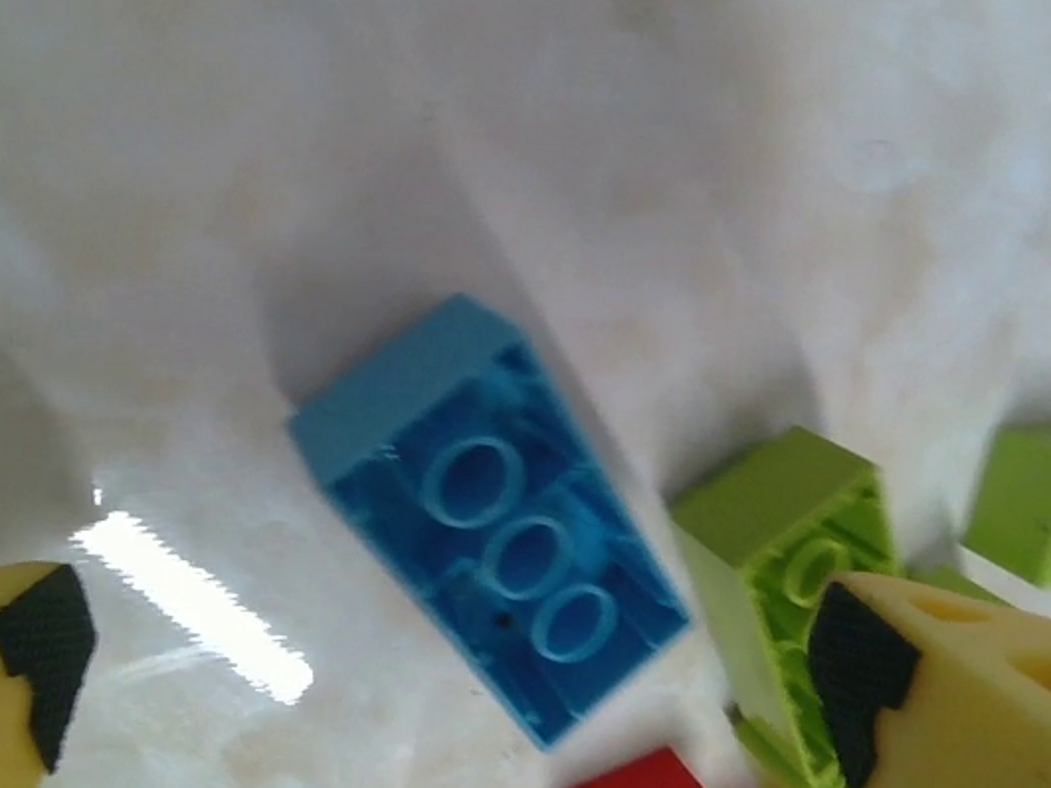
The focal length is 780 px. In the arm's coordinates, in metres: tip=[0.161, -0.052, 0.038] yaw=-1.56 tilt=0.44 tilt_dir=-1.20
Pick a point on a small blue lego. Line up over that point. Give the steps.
Small blue lego: pixel (446, 448)
Spot straight below the gripper: (406, 545)
Offset right in the picture ≈ 0.005 m
Offset up in the picture ≈ 0.014 m
Picture right, in the arm's axes = (cos(yaw), sin(yaw)) = (cos(-1.56), sin(-1.56)) = (0.011, -1.000)
Picture up, in the arm's axes = (-sin(yaw), cos(yaw)) = (1.000, 0.011)
Move = offset right * picture right + offset up * picture up = 0.005 * (0.011, -1.000) + 0.014 * (1.000, 0.011) = (0.014, -0.005) m
Target = tip + move = (0.161, -0.052) + (0.014, -0.005) = (0.175, -0.057) m
Distance to move = sqrt(0.014^2 + (-0.005)^2) = 0.015 m
Already lined up (within 0.02 m)? 0.015 < 0.02, so yes
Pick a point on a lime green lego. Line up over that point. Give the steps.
Lime green lego: pixel (1028, 527)
Spot straight below the gripper: (406, 545)
Offset right in the picture ≈ 0.152 m
Offset up in the picture ≈ -0.036 m (measured in the arm's xy plane; from this camera angle, the point appears above the landing spot)
Picture right, in the arm's axes = (cos(yaw), sin(yaw)) = (cos(-1.56), sin(-1.56)) = (0.011, -1.000)
Picture up, in the arm's axes = (-sin(yaw), cos(yaw)) = (1.000, 0.011)
Move = offset right * picture right + offset up * picture up = 0.152 * (0.011, -1.000) + (-0.036) * (1.000, 0.011) = (-0.034, -0.152) m
Target = tip + move = (0.161, -0.052) + (-0.034, -0.152) = (0.127, -0.204) m
Distance to move = sqrt((-0.034)^2 + (-0.152)^2) = 0.156 m
Already lined up (within 0.02 m)? 0.156 >= 0.02, so no
